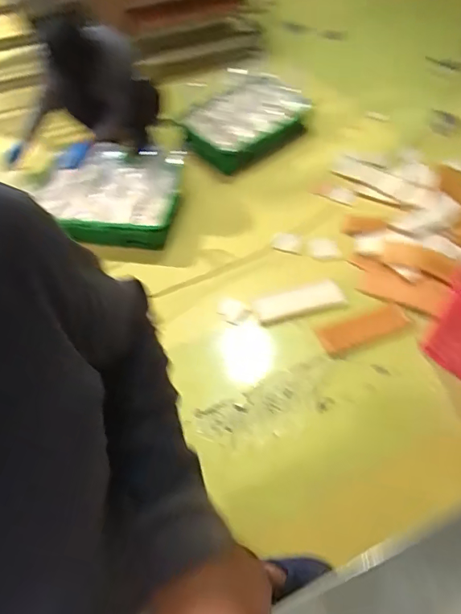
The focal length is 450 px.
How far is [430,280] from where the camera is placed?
1792 mm

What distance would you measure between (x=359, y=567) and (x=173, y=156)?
185.8cm

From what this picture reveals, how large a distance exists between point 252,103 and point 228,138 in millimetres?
290

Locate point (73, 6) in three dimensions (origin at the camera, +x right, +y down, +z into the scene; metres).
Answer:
(-0.662, -1.268, 1.919)

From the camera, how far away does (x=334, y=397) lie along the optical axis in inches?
62.90

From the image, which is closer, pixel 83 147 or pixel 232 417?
pixel 232 417

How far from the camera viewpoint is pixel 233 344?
5.615 ft

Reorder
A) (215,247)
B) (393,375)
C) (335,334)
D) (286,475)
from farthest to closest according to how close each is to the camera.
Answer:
(215,247)
(335,334)
(393,375)
(286,475)

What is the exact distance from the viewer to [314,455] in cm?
146.6

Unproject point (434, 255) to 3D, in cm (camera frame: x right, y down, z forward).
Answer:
(82.7, -20.7, 184.4)

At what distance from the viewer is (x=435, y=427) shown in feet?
4.727

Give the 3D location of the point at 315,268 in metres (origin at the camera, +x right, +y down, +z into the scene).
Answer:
(0.369, -0.169, 1.964)

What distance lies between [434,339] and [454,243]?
0.508m

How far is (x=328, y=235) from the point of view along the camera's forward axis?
203.5cm

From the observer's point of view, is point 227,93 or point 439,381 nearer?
point 439,381

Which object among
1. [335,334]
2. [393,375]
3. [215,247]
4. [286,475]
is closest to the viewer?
[286,475]

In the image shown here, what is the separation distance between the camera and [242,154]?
7.132ft

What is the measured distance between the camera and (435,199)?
208.0cm

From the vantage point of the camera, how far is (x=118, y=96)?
212.3cm

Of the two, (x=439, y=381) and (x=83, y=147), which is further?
(x=83, y=147)

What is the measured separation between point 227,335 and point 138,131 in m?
1.243

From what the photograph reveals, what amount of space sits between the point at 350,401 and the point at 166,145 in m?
1.567

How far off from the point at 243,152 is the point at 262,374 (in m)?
1.122
